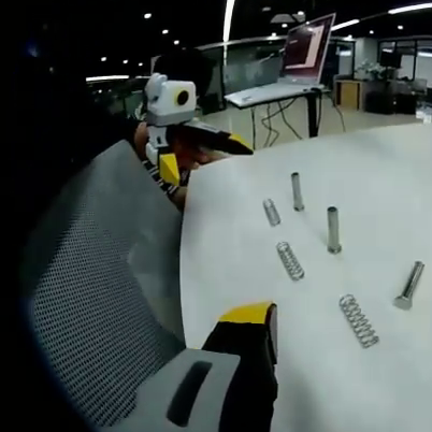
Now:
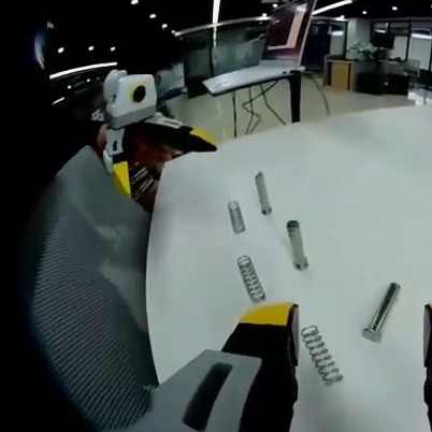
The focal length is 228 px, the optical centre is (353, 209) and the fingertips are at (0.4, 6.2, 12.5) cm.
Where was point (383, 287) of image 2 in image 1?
[409, 265]
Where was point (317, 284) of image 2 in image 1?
[350, 264]
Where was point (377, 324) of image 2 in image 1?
[408, 293]
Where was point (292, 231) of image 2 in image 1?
[331, 215]
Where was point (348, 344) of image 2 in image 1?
[382, 311]
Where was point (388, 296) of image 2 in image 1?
[414, 272]
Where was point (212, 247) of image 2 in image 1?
[249, 237]
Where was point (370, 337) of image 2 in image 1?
[401, 306]
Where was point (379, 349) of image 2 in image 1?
[409, 316]
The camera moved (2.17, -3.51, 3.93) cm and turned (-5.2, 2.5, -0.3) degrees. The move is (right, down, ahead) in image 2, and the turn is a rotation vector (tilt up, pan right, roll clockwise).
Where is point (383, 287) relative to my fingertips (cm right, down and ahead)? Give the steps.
In image 1: (409, 265)
Lens distortion: small
Without the rotation = (409, 265) rotated by (5.2, -2.5, 0.3) degrees = (397, 243)
Parallax in y = 243 - 287 = -44 px
Pixels from centre = 243 - 209 = 34 px
Depth = (focal length × move down - pixels from centre × move ahead) / parallax = (228 × (-3.51) - 34 × 3.93) / (-44) = (-800.28 - 133.62) / (-44) = -933.9 / (-44) = 21.2 cm
Right of the camera ≈ 2.9 cm
Down from the camera ≈ 7.6 cm
From the fingertips = (right, down, depth) - fingertips = (2.9, 7.6, 21.2) - (0.4, 6.2, 12.5) = (2.5, 1.4, 8.7) cm
Between the fingers? no
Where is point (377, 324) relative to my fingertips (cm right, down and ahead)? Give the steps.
In image 1: (408, 293)
Lens distortion: too large to triangulate
Depth ≈ 18.0 cm
Right of the camera ≈ 2.1 cm
Down from the camera ≈ 10.0 cm
From the fingertips = (right, down, depth) - fingertips = (2.1, 10.0, 18.0) - (0.4, 6.2, 12.5) = (1.7, 3.8, 5.5) cm
Between the fingers? no
